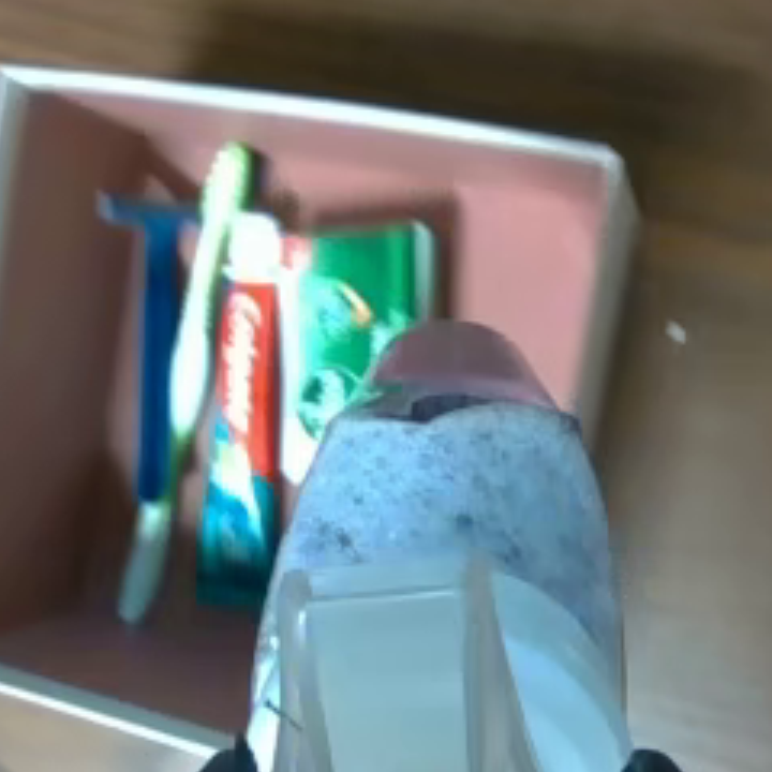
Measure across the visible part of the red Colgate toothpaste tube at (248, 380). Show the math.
Physical span: about 14.5 cm
Opposite edges: (235, 606), (258, 217)
Span in pixels = sqrt((258 - 235)^2 + (606 - 217)^2) = 390 px
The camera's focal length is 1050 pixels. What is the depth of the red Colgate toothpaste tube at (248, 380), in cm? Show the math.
Distance from the camera = focal length * physical span / span in pixels = 1050 * 14.5 / 390 = 39.0 cm
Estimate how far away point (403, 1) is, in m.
0.376
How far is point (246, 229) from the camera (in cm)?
37.4
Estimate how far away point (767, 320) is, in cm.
35.3
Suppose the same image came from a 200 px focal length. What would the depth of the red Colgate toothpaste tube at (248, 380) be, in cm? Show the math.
Distance from the camera = focal length * physical span / span in pixels = 200 * 14.5 / 390 = 7.4 cm
